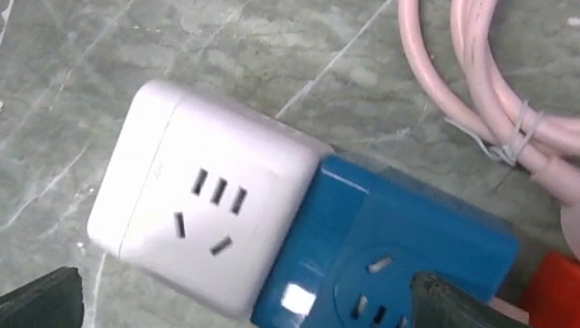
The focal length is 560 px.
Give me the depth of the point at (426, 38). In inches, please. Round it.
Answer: 8 in
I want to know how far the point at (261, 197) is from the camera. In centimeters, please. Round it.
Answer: 16 cm
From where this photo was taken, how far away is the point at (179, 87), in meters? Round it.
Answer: 0.17 m
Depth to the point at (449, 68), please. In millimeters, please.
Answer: 208 mm
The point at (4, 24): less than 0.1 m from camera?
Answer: Nope
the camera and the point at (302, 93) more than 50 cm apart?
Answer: Nope
